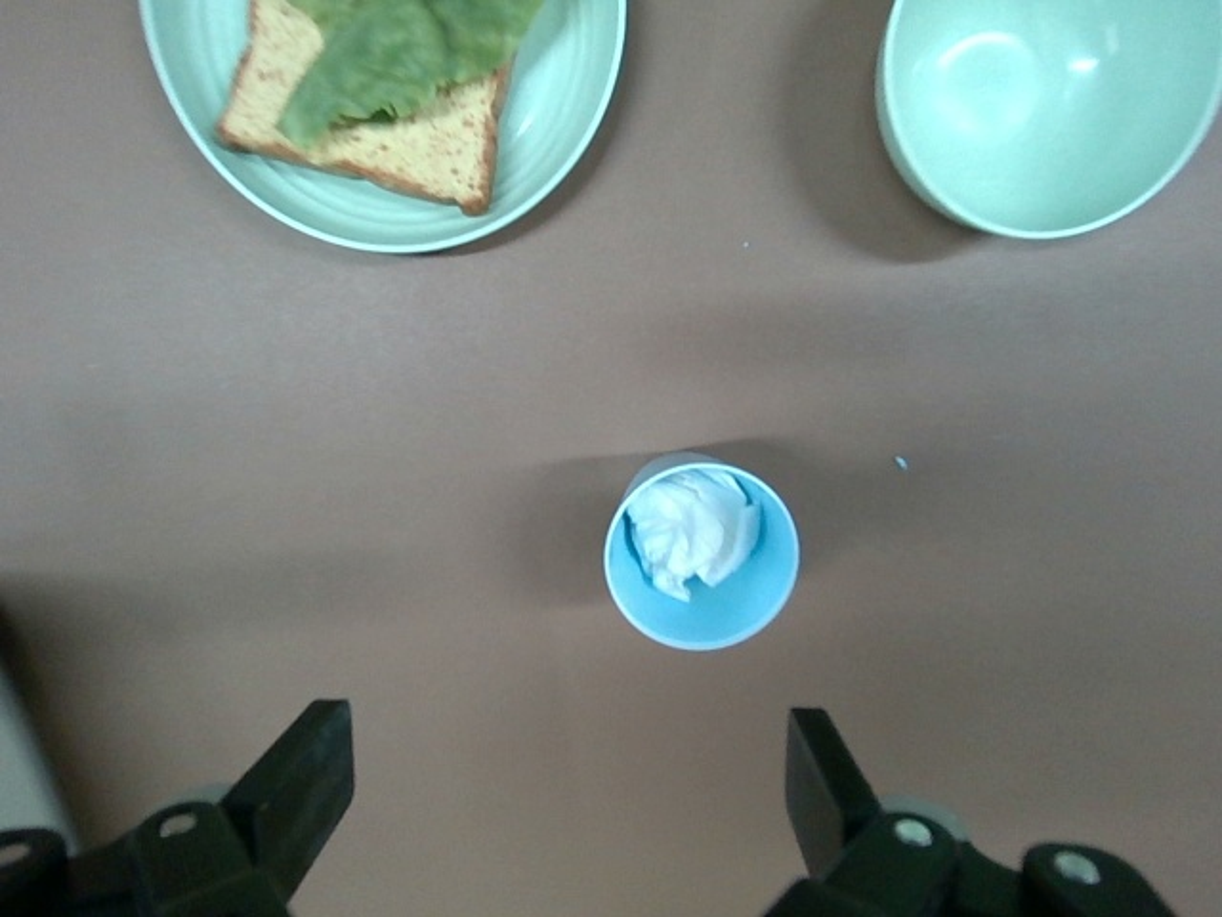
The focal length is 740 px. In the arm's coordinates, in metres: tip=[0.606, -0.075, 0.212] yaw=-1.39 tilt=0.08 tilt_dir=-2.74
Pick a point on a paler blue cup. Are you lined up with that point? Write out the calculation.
Paler blue cup: at (728, 612)
Where the gripper would land: (589, 519)
Offset right in the image ≈ 0.060 m
Offset up in the image ≈ -0.026 m
Image right, in the arm's axes = (cos(yaw), sin(yaw)) = (cos(-1.39), sin(-1.39)) = (0.180, -0.984)
Image up, in the arm's axes = (-sin(yaw), cos(yaw)) = (0.984, 0.180)
Move = offset right × image right + offset up × image up = 0.060 × (0.180, -0.984) + (-0.026) × (0.984, 0.180) = (-0.015, -0.064) m
Target = tip + move = (0.606, -0.075) + (-0.015, -0.064) = (0.591, -0.139) m
Distance to move = √((-0.015)² + (-0.064)²) = 0.066 m
Lined up (within 0.02 m)? 0.066 ≥ 0.02, so no
